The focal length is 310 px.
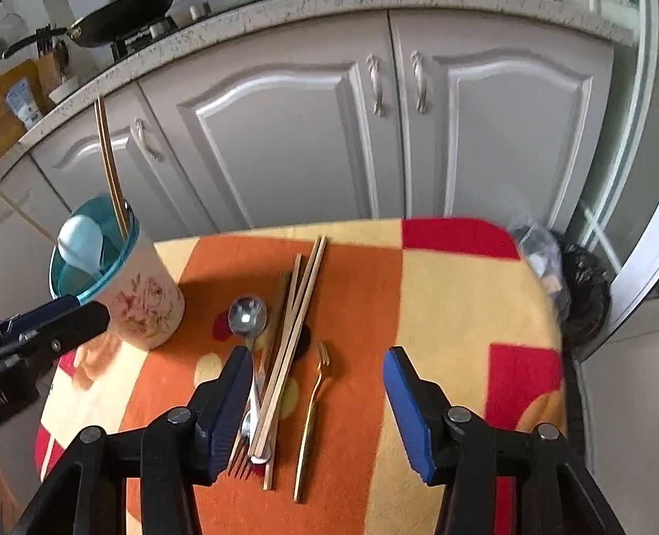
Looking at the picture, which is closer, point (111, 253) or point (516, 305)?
point (516, 305)

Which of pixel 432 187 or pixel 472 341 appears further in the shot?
pixel 432 187

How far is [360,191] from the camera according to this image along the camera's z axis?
621 millimetres

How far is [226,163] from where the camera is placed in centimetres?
57.4

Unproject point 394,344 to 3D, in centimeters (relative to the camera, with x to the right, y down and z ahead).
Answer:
(5.6, 6.5, 25.9)

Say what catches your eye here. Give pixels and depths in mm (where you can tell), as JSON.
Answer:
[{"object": "black rubbish bag", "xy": [580, 291], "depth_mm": 525}, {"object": "thin gold fork", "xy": [313, 413], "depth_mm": 230}, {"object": "floral holder cup", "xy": [143, 301], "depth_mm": 255}, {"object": "steel spoon", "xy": [248, 315], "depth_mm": 285}, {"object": "steel fork", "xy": [243, 443]}]

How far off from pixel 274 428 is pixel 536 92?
2.051 feet

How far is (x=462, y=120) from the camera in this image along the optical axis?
47.2 cm

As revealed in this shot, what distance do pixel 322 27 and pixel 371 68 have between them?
101mm

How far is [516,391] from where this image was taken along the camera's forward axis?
0.682 feet

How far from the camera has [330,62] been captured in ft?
1.357

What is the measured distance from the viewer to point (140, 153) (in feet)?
1.777

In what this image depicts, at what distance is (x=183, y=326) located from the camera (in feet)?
1.023

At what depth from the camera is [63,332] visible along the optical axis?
10.9 centimetres

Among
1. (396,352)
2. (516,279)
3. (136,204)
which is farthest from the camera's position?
(136,204)

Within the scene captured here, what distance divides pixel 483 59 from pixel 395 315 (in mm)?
434

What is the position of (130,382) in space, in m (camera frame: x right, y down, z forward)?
(-0.216, 0.126, 0.275)

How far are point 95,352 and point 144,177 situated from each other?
1.442 ft
